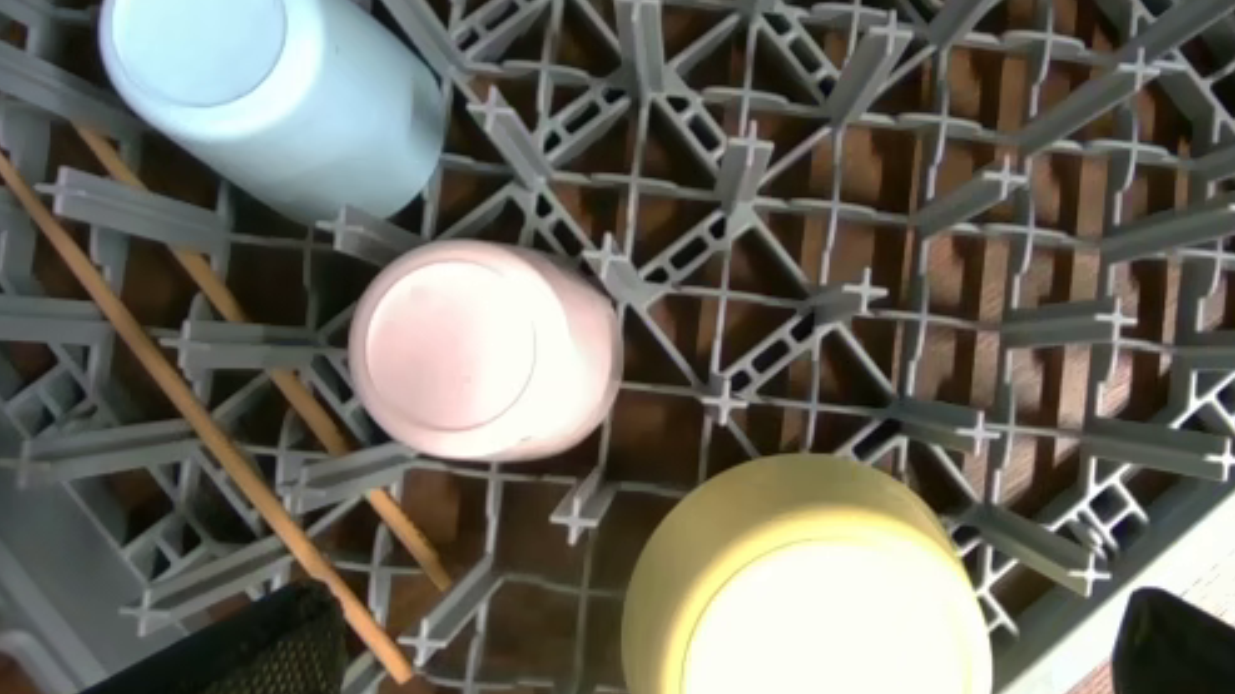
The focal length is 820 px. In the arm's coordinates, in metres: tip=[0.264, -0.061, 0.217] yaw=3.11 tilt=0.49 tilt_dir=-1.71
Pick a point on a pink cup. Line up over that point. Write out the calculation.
Pink cup: pixel (484, 341)
Going straight down, the gripper lands at: (693, 452)
Error right in the picture ≈ -0.056 m
Error up in the picture ≈ 0.038 m
Picture right, in the arm's axes = (cos(yaw), sin(yaw)) = (cos(3.11), sin(3.11)) = (-1.000, 0.032)
Picture up, in the arm's axes = (-sin(yaw), cos(yaw)) = (-0.032, -1.000)
Move = error right × picture right + error up × picture up = -0.056 × (-1.000, 0.032) + 0.038 × (-0.032, -1.000) = (0.055, -0.040) m
New position = tip + move = (0.264, -0.061) + (0.055, -0.040) = (0.319, -0.101) m
Distance to move = √(0.055² + (-0.040)²) = 0.068 m
Lined up to begin with (within 0.02 m)? 0.068 ≥ 0.02, so no
